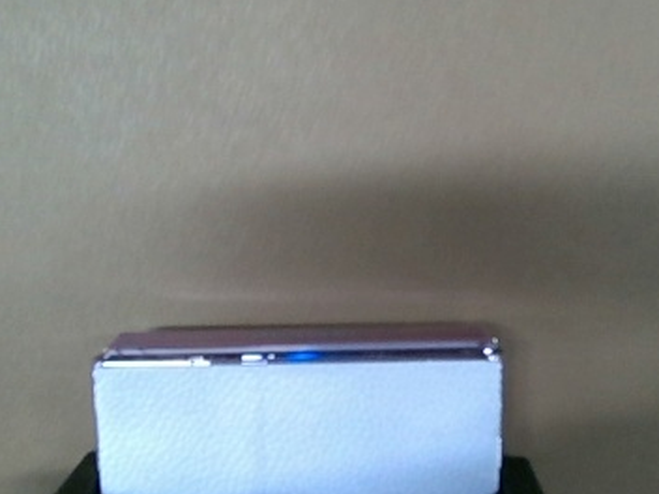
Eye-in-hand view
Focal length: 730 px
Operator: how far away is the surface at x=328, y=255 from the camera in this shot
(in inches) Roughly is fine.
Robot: ~6 in.
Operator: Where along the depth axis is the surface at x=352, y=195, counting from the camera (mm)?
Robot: ~146 mm.
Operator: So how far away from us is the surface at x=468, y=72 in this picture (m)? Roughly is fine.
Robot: ~0.14 m.
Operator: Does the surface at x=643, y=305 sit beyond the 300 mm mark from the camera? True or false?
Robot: False.
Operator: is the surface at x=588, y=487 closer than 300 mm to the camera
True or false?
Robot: True.
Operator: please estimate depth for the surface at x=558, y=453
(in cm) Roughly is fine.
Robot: ~15 cm.
